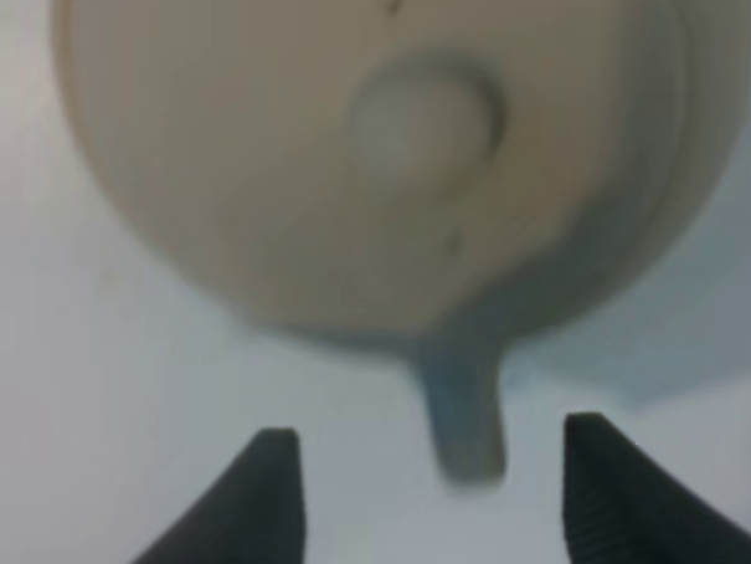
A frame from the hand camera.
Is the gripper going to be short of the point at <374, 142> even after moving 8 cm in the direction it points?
nope
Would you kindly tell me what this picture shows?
A blurry close-up shows a rounded beige-grey object with a round knob on top and a short projection at its lower edge, with two dark gripper tips at the bottom of the frame.
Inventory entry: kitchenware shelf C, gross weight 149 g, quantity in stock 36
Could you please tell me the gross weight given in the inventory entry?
149 g
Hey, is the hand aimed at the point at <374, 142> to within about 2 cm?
nope
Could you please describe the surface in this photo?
It is a plain, pale, whitish surface with soft shadows on it.
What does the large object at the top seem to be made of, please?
Possibly ceramic or smooth plastic
